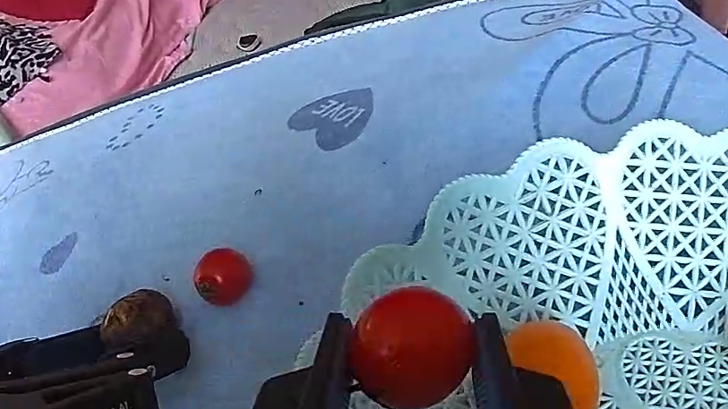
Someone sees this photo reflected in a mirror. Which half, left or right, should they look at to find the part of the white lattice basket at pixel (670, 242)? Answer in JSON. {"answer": "left"}
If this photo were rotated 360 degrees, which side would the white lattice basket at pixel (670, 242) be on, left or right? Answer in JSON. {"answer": "right"}
